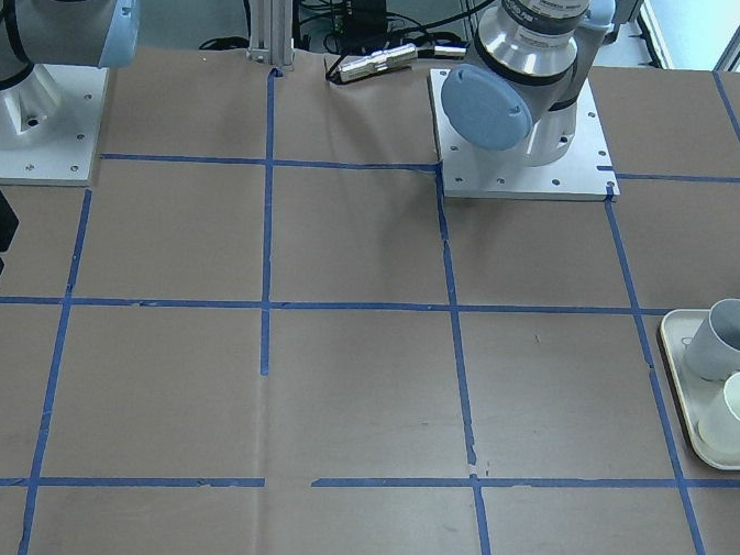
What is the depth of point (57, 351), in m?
0.93
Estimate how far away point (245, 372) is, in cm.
91.7
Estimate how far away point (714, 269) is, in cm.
103.4
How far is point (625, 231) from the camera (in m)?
1.05
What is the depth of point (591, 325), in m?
0.98
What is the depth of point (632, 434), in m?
0.90
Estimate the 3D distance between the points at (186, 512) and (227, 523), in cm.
4.6
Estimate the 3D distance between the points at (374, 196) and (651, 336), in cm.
41.0
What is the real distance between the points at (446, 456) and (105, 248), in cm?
51.2
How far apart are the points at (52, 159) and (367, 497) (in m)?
0.64
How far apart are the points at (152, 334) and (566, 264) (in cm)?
55.3
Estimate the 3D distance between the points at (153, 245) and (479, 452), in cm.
49.7
